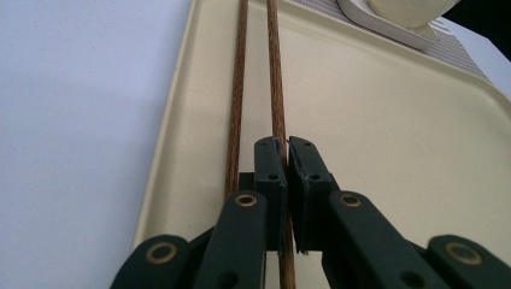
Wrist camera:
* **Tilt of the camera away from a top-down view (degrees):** 42°
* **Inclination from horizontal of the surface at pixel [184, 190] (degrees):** 1°
